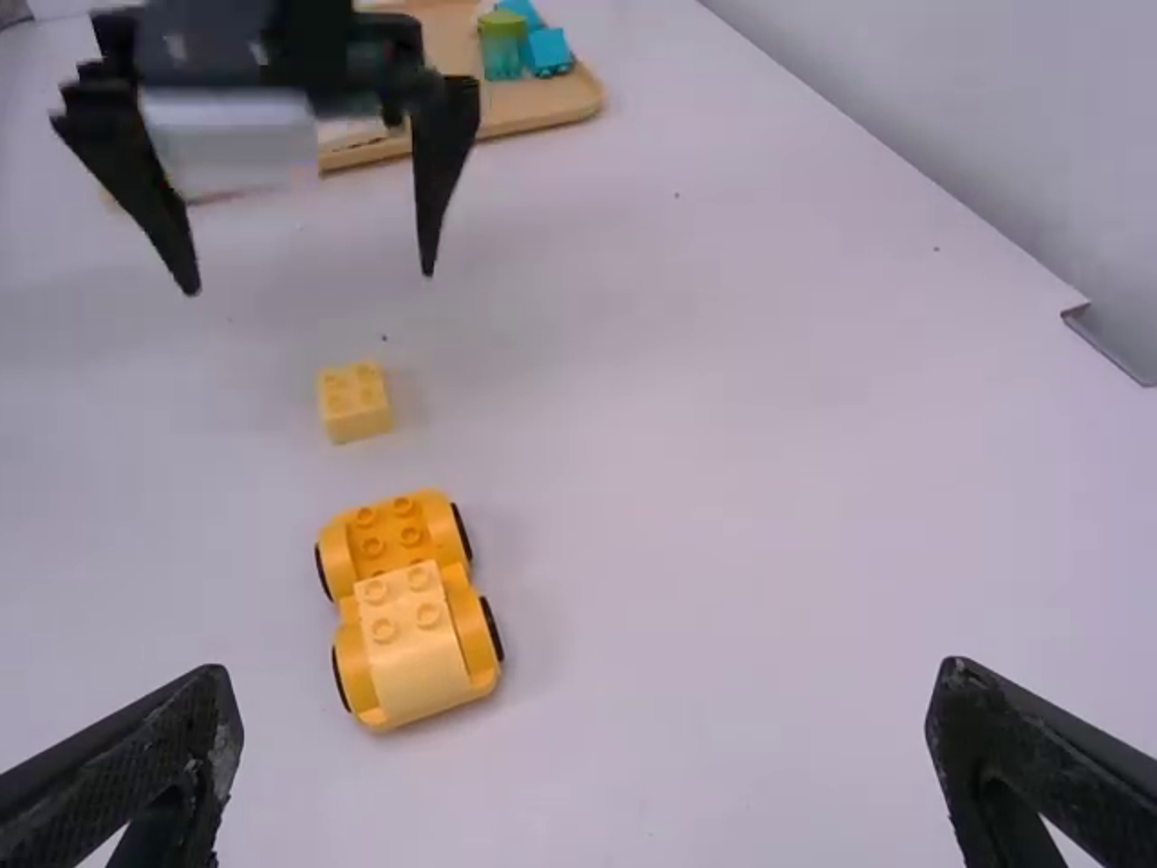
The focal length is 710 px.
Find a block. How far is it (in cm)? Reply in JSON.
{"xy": [351, 393], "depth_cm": 35.1}
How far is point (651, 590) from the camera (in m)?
0.304
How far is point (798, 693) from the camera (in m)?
0.276
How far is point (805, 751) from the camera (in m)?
0.263
